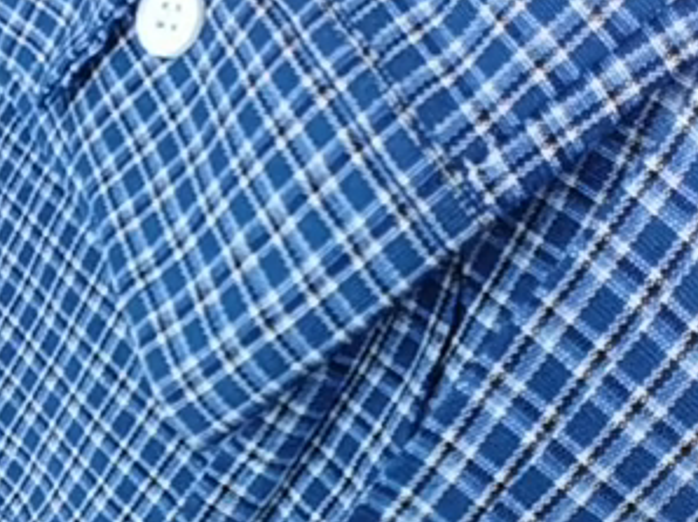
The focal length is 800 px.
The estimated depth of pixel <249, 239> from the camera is 10.2 cm.
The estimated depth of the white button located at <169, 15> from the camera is 11.4 cm.
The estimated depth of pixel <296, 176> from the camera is 9.8 cm.
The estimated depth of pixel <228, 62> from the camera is 10.7 cm.
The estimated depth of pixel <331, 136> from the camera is 9.6 cm.
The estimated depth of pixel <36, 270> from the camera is 13.6 cm.
